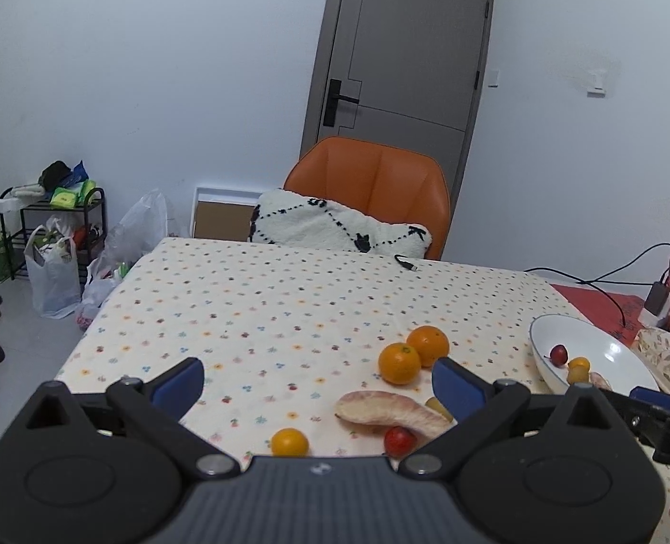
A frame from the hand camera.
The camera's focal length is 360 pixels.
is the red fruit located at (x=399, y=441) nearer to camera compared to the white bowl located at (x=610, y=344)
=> yes
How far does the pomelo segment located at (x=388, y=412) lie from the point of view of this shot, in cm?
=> approx. 24.5 cm
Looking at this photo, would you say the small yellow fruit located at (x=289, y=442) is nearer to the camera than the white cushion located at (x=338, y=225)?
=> yes
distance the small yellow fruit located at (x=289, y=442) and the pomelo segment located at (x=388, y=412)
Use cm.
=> approx. 7.8 cm
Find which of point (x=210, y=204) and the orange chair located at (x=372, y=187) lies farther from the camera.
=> point (x=210, y=204)
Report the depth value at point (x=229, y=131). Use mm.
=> approx. 1576 mm
